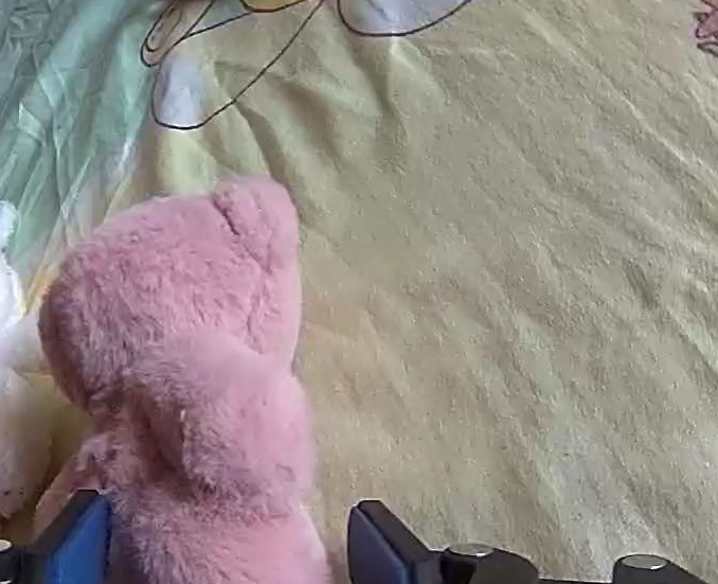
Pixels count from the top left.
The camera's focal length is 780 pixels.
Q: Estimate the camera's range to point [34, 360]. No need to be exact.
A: 0.24m
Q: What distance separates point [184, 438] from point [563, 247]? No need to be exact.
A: 0.09m
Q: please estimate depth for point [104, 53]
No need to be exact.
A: 0.35m
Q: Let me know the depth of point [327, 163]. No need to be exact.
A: 0.23m
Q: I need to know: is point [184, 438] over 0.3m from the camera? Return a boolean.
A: false
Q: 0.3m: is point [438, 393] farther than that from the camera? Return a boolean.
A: false
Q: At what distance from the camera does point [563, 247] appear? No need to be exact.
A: 0.17m
